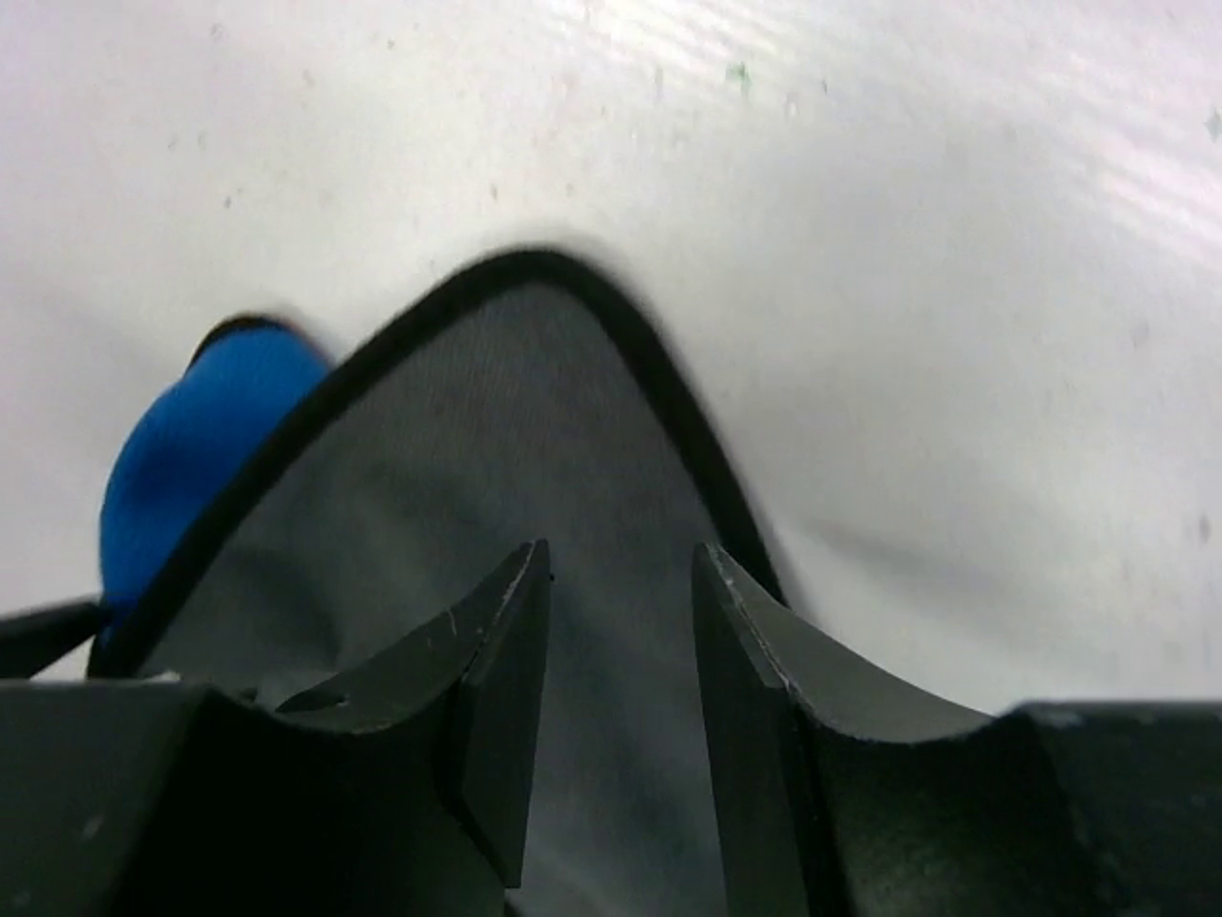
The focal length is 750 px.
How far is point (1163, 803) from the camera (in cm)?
3.1
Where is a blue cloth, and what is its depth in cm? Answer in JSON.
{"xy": [197, 434], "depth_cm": 21.9}
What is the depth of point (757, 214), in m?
0.164
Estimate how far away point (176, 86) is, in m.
0.217
